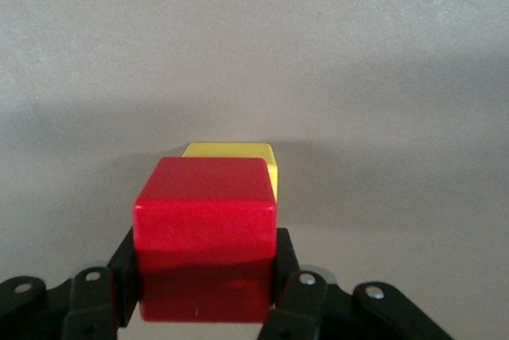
Input: need width of the red block seen at (203, 235)
In cm, please.
Output: 5.1 centimeters.
Input: how far away is the red block seen at (203, 235) from the camera in this shot
In cm, please.
Output: 12.8 centimeters.
